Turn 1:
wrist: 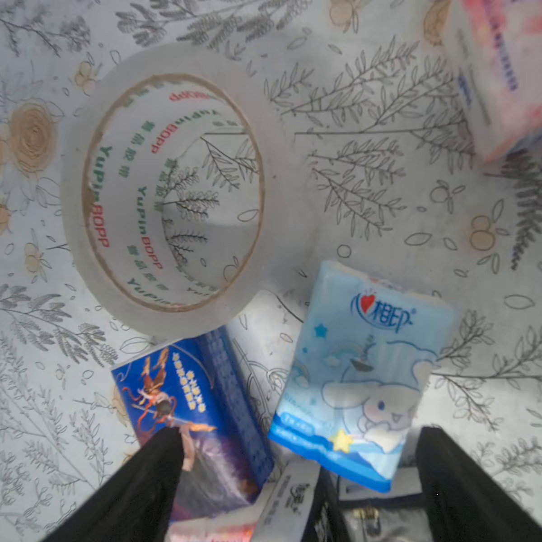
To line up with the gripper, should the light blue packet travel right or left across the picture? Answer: Left.
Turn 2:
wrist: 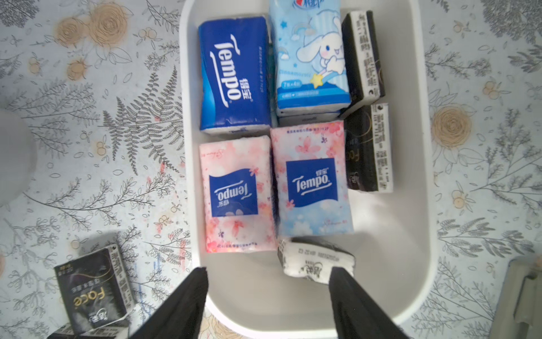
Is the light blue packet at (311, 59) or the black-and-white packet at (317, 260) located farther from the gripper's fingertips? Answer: The light blue packet.
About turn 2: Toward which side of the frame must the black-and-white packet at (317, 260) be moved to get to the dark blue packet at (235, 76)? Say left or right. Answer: Left.
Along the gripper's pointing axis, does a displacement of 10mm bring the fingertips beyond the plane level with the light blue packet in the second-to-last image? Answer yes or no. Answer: No.
